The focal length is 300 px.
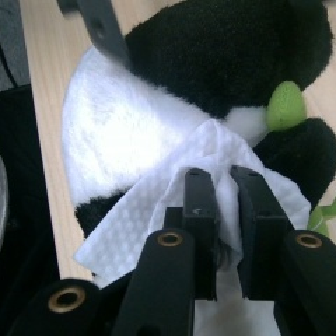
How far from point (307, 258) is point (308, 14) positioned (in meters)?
0.100

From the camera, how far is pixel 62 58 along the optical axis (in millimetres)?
282

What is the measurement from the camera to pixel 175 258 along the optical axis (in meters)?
0.065

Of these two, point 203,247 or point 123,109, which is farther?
point 123,109

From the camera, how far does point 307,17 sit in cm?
11.6

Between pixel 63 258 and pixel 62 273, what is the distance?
0.43 inches

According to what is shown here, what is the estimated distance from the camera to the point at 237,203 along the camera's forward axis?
9.2 cm

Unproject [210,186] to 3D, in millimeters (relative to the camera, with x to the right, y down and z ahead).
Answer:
(13, 6, 89)

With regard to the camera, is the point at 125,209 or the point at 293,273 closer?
the point at 293,273

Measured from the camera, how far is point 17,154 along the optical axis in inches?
14.27

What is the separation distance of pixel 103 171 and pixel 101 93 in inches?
1.39

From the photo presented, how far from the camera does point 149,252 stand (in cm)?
6.7

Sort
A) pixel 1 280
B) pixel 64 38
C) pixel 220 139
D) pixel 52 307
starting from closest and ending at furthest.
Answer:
pixel 52 307 < pixel 220 139 < pixel 64 38 < pixel 1 280

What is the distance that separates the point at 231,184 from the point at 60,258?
0.584 ft

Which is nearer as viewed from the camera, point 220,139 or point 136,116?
point 220,139

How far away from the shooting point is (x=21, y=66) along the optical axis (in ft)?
3.594

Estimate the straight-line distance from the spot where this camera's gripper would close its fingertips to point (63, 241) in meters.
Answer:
0.161

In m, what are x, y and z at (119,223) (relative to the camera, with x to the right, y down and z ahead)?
(-0.017, 0.020, 0.110)

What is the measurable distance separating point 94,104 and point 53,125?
13.8cm

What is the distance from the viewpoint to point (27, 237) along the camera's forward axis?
13.25 inches

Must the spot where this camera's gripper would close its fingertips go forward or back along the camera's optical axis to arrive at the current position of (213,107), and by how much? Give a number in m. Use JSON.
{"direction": "forward", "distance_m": 0.019}

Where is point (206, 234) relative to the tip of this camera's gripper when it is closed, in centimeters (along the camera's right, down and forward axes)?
(-0.7, 0.8, -3.6)

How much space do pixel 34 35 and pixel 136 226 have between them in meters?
0.256

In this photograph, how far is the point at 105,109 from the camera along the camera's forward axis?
0.139m

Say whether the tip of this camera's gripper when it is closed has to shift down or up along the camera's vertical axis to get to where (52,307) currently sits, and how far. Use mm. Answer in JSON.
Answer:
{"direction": "down", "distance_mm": 16}

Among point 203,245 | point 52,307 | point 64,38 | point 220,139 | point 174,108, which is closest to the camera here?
point 52,307

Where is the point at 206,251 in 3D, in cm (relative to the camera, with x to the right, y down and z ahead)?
(1.0, 2.1, 7.6)
